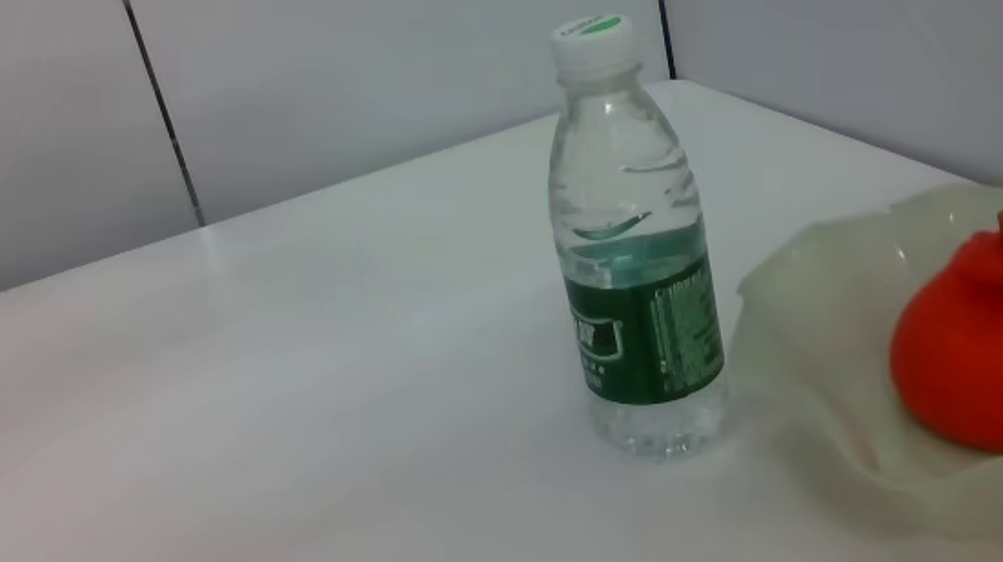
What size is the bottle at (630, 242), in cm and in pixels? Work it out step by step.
Real span ≈ 18.6 cm
Edges: (593, 19), (667, 457)
Apparent span = √((667 − 593)² + (457 − 19)²) = 444 px
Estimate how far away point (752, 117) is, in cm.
83.6
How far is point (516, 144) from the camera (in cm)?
89.0
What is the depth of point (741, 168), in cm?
74.7
